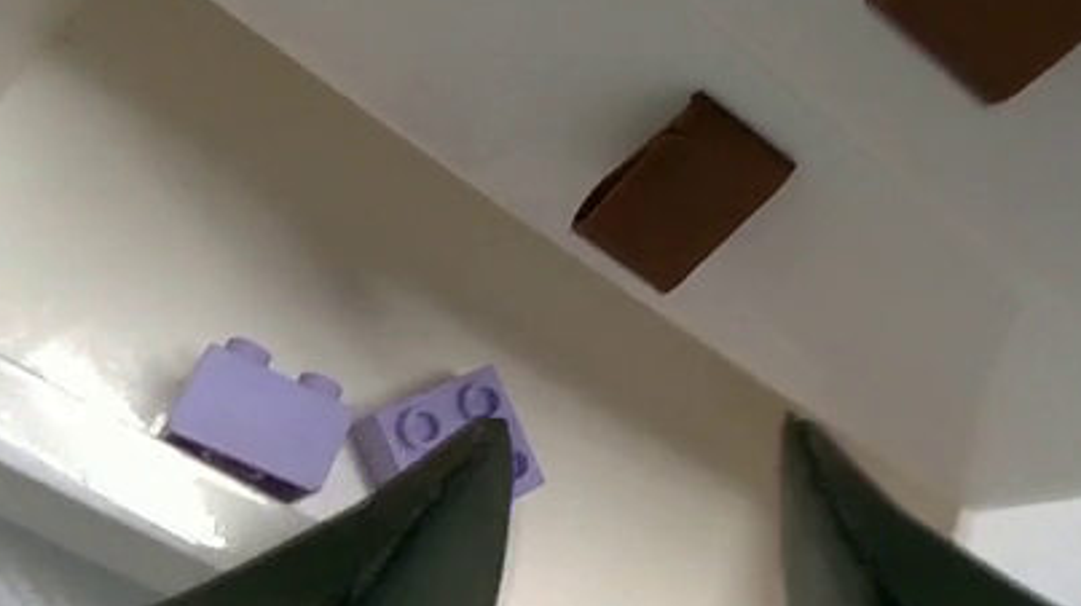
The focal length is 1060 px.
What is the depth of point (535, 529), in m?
0.275
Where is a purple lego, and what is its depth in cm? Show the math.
Pixel: (261, 425)
Edge pixels: (189, 381), (335, 454)
Apparent size = sqrt((335 - 189)**2 + (454 - 381)**2) = 163 px
True size ~ 3.2 cm
Depth = focal length * true size / apparent size = 1060 * 3.2 / 163 = 20.8 cm
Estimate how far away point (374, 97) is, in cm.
19.2
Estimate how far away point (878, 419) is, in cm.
22.7
